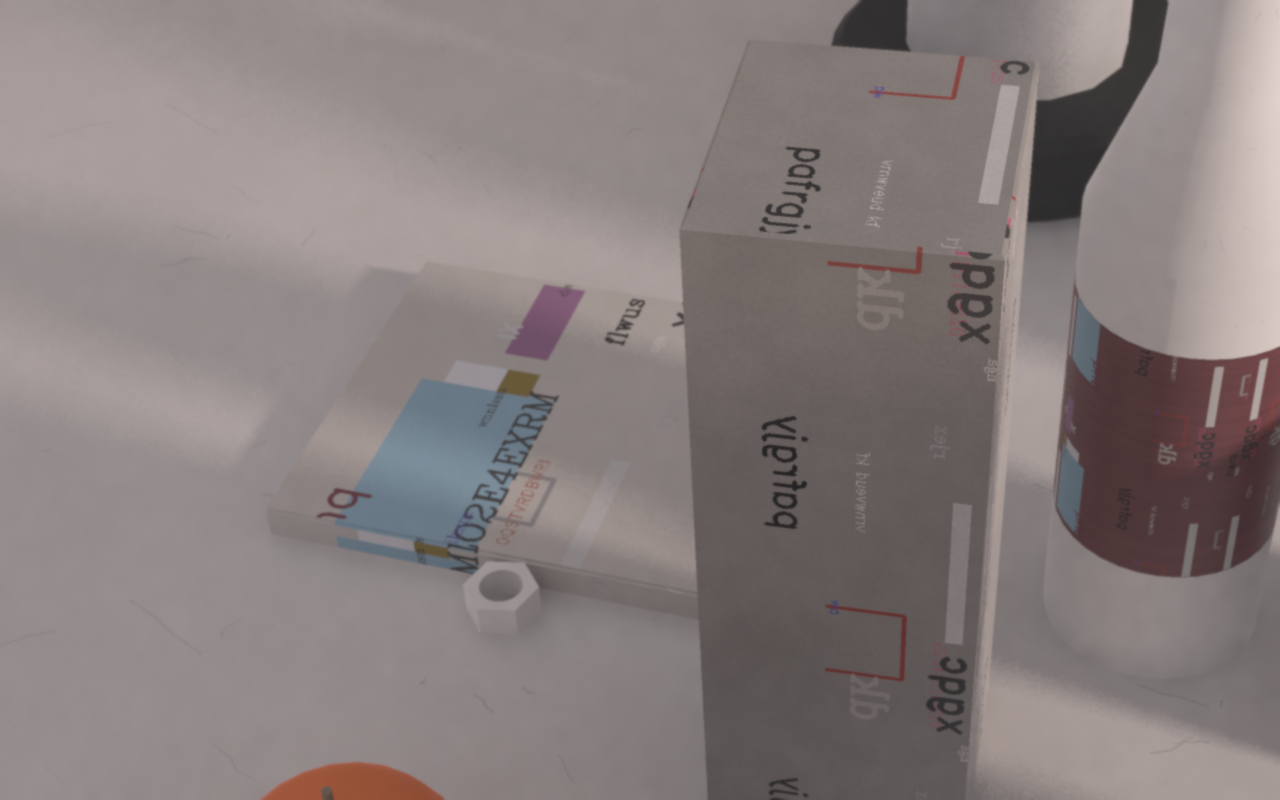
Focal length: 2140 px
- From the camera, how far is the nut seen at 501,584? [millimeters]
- 627 millimeters
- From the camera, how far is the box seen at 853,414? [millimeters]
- 443 millimeters
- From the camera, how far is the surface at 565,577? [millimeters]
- 624 millimeters
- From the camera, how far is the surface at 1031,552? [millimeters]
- 631 millimeters
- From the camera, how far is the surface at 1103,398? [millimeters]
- 541 millimeters
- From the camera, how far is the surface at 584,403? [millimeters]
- 677 millimeters
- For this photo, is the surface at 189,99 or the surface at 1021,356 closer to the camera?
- the surface at 1021,356
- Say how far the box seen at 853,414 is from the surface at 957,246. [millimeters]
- 48 millimeters
